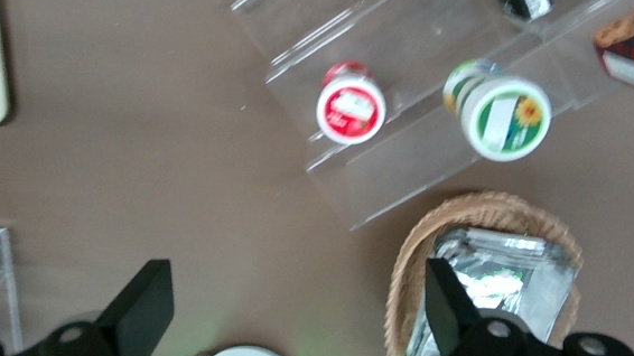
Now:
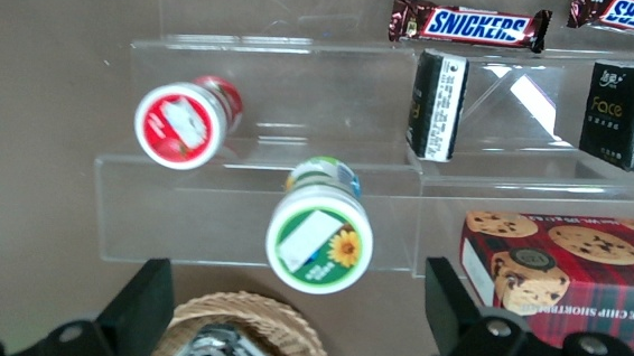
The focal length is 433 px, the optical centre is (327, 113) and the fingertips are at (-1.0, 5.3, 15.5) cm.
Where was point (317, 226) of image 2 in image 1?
[500, 111]
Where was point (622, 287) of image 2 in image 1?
out of view
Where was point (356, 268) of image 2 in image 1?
[543, 120]
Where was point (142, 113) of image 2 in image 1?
[322, 119]
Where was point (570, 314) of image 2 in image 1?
out of view
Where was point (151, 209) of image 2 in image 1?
[363, 177]
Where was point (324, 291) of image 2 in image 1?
[530, 149]
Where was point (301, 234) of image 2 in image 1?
[493, 122]
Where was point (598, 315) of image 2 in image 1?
out of view
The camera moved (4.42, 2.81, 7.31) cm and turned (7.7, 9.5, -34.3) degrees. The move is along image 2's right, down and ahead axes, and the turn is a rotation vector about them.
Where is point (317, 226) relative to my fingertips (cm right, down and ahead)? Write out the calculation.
In image 1: (500, 111)
Lens distortion: small
With the camera's turn undone = (500, 111) rotated by (-7.7, -9.5, 34.3) degrees = (384, 240)
Disparity in x = 384 - 317 = 67 px
Pixels from centre = 384 - 327 = 57 px
Depth = (focal length · move right - pixels from centre · move ahead) / disparity = (433 · 4.42 - 57 · 7.31) / 67 = (1913.86 - 416.67) / 67 = 1497.19 / 67 = 22.3 cm
Right of the camera = (x - centre x) · depth / focal length = (317 - 327) · 22.3 / 433 = -0.5 cm
Down from the camera = (y - centre y) · depth / focal length = (226 - 113) · 22.3 / 433 = 5.8 cm
From the fingertips = (right, down, depth) - fingertips = (-0.5, 5.8, 22.3) - (-1.0, 5.3, 15.5) = (0.5, 0.5, 6.8) cm
Between the fingers? no
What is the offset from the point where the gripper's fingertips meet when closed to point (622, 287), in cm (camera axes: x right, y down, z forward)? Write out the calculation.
In image 1: out of view, so can't triangulate
Estimated depth ≈ 22.4 cm
Right of the camera ≈ 15.4 cm
Down from the camera ≈ 9.1 cm
From the fingertips = (right, down, depth) - fingertips = (15.4, 9.1, 22.4) - (-1.0, 5.3, 15.5) = (16.4, 3.8, 6.9) cm
Between the fingers? no
